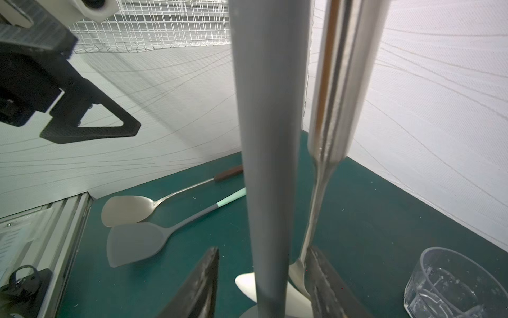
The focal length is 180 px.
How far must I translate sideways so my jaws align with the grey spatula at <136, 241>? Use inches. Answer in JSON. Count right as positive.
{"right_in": -9.6}

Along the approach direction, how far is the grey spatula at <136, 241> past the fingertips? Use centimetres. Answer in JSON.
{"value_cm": 17.6}

